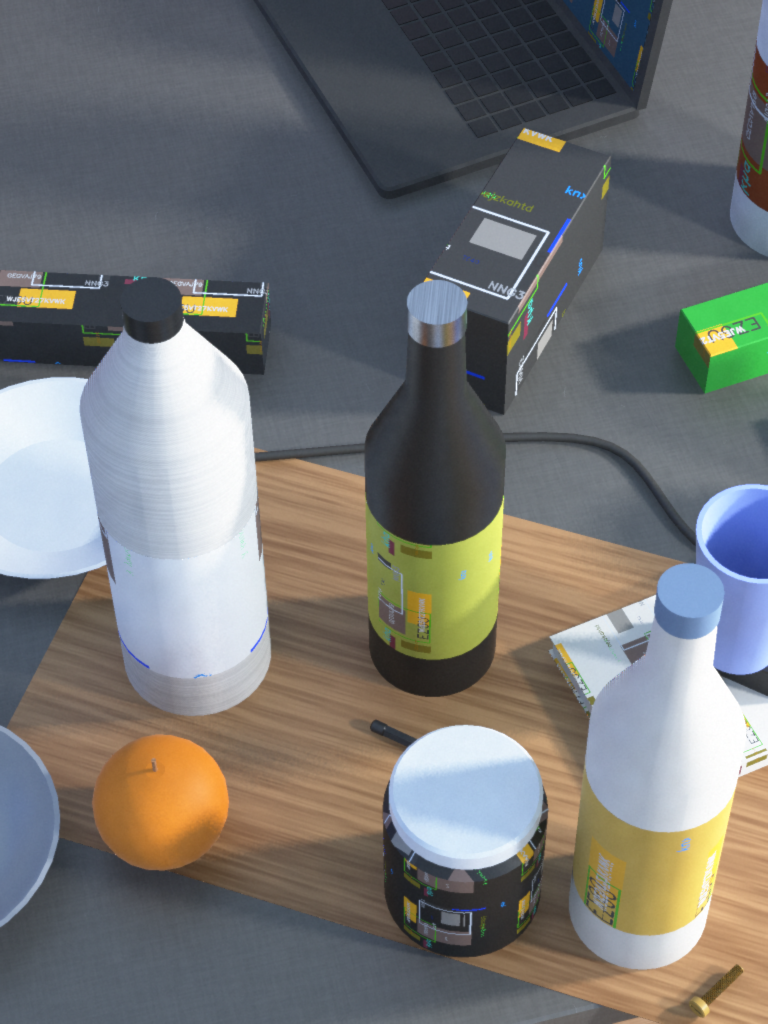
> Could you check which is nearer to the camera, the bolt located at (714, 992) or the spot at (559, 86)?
The bolt located at (714, 992)
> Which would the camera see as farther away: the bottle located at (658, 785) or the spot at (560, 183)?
The spot at (560, 183)
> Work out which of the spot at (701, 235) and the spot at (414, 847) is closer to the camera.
The spot at (414, 847)
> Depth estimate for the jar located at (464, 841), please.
Approx. 1.16 meters
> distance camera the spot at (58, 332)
Approx. 1.48 meters
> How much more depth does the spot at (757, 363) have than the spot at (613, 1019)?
Approx. 0.24 meters
